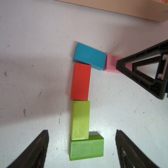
In the photo, the pink block at (111, 63) is found to the right of the gripper.
Relative to the gripper's fingertips, the green block at (86, 147) is positioned 0.008 m to the right, 0.073 m down and 0.032 m forward.
Lining my fingers up with the blue block at (89, 56) takes a sideways move of 0.015 m to the right.
Taken left-right from the claw, the red block at (80, 81) is located 0.002 m to the left.
